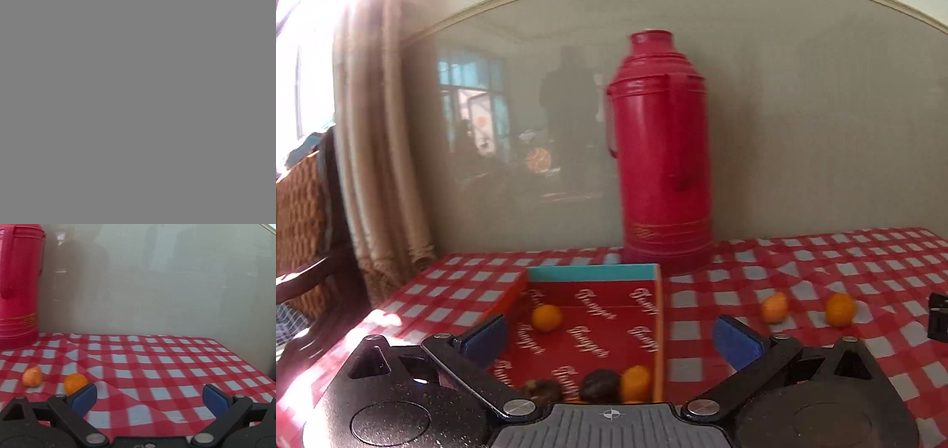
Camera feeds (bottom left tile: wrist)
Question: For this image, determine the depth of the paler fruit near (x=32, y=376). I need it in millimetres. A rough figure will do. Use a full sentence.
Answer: The camera is separated from the paler fruit near (x=32, y=376) by 257mm.

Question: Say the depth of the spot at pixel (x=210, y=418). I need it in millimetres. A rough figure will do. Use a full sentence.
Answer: From the lens, the spot at pixel (x=210, y=418) is about 247mm away.

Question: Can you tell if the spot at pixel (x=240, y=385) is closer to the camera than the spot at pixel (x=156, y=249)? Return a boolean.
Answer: true

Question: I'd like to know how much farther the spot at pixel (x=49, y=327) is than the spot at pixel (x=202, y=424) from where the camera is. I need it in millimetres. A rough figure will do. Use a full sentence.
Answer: Compared with the spot at pixel (x=202, y=424), the spot at pixel (x=49, y=327) is farther from the lens by 283mm.

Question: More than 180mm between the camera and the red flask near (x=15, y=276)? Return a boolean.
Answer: true

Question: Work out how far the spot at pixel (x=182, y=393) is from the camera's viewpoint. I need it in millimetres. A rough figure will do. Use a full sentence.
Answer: From the viewpoint of this photo, the spot at pixel (x=182, y=393) is 309mm away.

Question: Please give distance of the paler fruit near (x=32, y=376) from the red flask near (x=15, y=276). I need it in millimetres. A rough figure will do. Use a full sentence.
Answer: The Euclidean distance from the paler fruit near (x=32, y=376) to the red flask near (x=15, y=276) measures 228mm.

